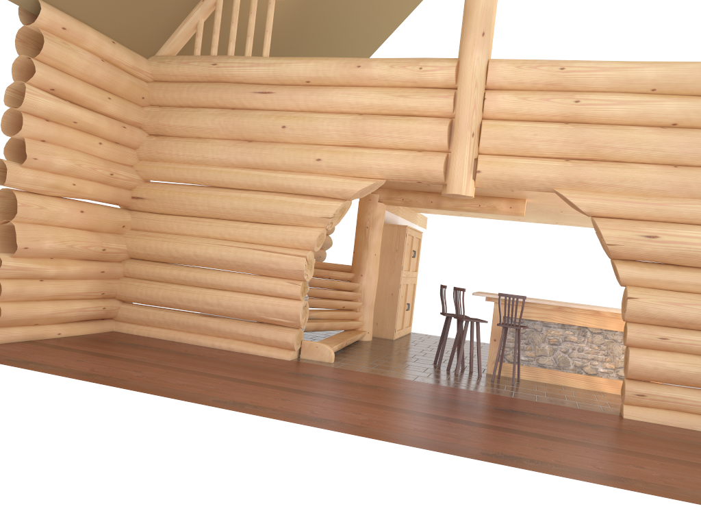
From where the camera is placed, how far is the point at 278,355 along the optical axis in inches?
350

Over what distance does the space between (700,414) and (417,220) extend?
10.2 metres

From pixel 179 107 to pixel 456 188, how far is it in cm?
464

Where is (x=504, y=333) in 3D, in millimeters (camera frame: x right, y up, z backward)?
(2357, -1071, -9270)

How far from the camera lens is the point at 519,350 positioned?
9193 millimetres

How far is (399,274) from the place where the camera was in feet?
41.6

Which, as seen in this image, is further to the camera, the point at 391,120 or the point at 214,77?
the point at 214,77

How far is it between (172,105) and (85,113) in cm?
161

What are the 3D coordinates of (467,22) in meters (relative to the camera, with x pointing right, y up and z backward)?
(1.59, 3.25, -8.22)

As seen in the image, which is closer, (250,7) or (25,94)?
(25,94)

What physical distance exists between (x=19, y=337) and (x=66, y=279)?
1.10 m

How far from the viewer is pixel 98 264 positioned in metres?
9.25

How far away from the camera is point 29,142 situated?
7.74 metres

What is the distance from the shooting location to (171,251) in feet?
30.9

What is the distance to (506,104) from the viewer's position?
8151mm

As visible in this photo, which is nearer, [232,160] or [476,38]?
[476,38]

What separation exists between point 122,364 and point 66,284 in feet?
6.94

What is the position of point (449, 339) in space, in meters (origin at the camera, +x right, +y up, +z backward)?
(2.27, -1.75, -13.94)

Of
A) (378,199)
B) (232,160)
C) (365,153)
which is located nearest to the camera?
(365,153)

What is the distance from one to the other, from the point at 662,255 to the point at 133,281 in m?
7.66

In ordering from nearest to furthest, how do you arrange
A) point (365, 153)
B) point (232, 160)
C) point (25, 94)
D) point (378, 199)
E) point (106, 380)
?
point (106, 380), point (25, 94), point (365, 153), point (232, 160), point (378, 199)

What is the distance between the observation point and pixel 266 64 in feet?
30.1

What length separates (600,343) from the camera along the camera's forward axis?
30.4 feet
